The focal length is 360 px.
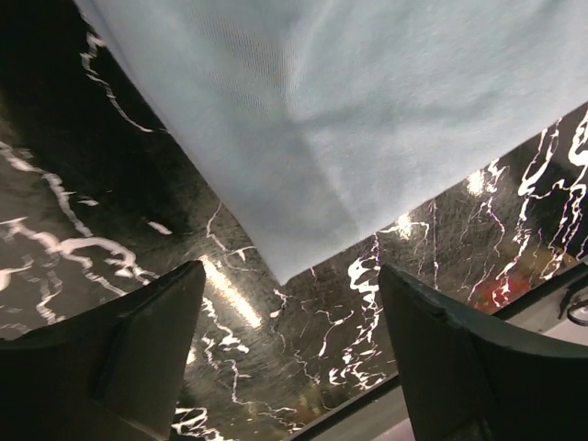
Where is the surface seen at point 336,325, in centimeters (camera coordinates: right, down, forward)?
(2.9, 7.2, 25.2)

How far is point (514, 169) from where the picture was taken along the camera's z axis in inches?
8.72

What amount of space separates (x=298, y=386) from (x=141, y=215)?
0.690 ft

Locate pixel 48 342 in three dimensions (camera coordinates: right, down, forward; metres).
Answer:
(-0.045, 0.021, 0.064)

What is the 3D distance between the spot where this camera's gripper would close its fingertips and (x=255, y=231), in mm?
22

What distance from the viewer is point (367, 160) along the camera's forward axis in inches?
5.67

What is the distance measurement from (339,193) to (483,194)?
0.415ft

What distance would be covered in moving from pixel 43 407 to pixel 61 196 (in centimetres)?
8.5

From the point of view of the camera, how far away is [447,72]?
131mm

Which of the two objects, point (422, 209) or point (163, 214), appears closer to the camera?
point (163, 214)

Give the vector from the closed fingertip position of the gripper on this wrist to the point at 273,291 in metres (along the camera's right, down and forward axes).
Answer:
(-0.010, 0.019, 0.051)

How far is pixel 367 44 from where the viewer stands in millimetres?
120

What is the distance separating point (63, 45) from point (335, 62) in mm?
81

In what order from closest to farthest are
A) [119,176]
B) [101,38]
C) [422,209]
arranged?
[101,38], [119,176], [422,209]

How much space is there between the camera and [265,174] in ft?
0.447

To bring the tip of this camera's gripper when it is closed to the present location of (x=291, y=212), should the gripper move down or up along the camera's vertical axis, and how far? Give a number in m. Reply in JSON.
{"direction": "up", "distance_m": 0.024}

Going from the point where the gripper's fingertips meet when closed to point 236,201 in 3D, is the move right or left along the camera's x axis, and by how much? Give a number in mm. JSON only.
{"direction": "left", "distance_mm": 21}

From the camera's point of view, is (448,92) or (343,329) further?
(343,329)

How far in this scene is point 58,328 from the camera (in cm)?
7.7

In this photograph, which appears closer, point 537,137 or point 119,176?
point 119,176

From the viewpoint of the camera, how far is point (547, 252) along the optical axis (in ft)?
1.063

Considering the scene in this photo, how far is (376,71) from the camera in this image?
12.7 cm

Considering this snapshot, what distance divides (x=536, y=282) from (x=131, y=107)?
0.401 m

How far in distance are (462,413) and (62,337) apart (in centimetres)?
8.5

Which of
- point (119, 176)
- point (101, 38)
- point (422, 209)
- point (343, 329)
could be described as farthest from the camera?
point (343, 329)

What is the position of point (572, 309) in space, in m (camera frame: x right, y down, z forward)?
(0.332, 0.102, 0.424)

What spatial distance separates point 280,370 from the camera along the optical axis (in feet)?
0.855
